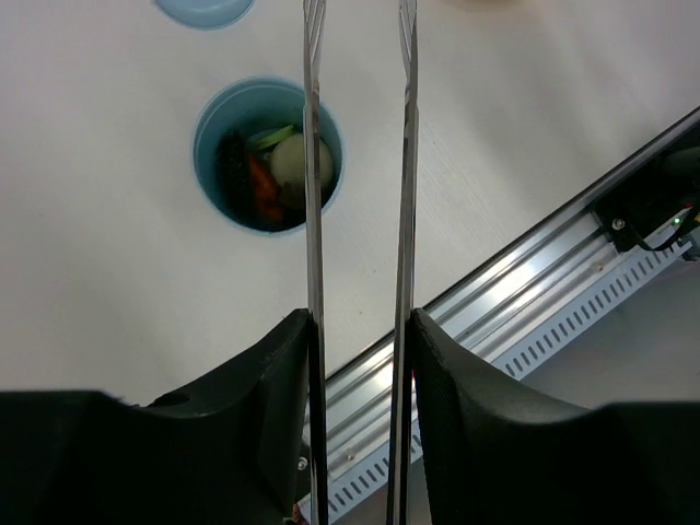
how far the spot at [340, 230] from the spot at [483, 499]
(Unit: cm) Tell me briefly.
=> Looks like 39.6 cm.
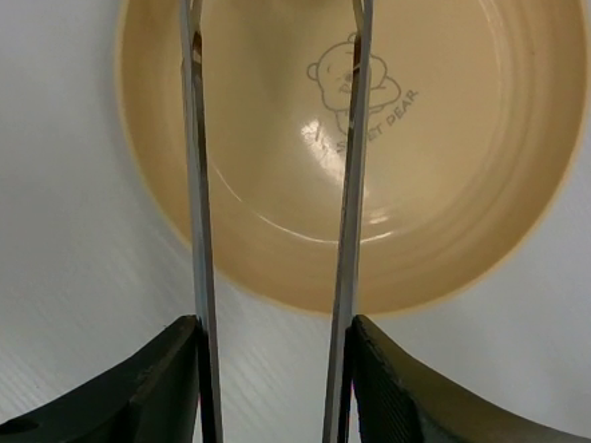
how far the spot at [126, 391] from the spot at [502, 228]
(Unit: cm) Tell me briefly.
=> Looks like 20.2 cm.
